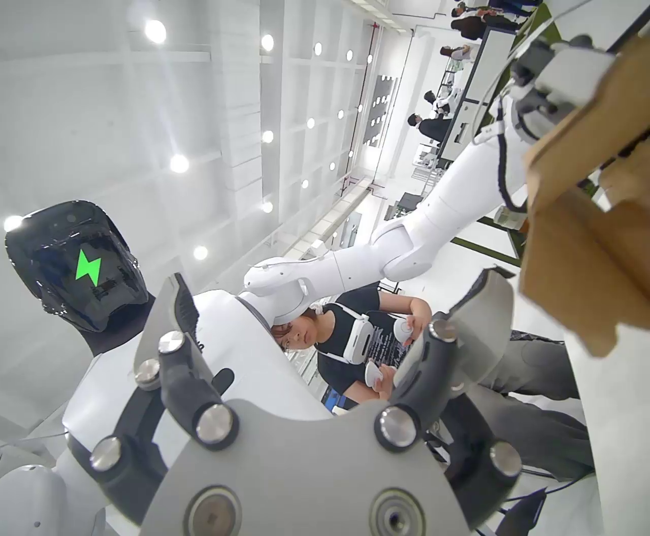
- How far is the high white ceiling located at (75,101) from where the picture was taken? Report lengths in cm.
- 280.4cm.
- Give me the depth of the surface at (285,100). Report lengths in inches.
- 187.2in.
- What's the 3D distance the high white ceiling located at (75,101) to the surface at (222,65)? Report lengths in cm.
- 209.9cm.
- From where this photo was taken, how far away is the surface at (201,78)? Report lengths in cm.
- 375.6cm.
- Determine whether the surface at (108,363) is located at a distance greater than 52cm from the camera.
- No.
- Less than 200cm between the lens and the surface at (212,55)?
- No.
